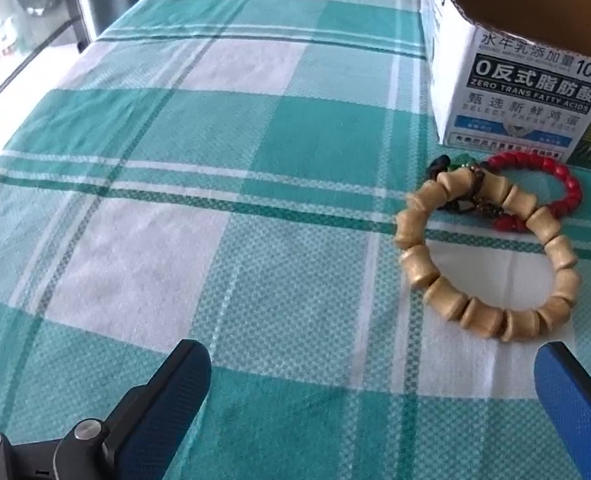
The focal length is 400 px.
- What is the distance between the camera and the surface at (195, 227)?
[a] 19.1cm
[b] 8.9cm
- a
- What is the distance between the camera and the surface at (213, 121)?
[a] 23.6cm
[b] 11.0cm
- a
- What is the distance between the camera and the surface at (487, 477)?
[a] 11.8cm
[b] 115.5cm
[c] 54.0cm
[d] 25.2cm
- a
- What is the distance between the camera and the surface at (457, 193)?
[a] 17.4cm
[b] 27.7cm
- a
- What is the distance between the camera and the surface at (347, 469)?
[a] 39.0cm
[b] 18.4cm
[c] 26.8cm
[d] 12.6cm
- d
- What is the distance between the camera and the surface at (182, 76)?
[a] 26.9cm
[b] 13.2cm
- a
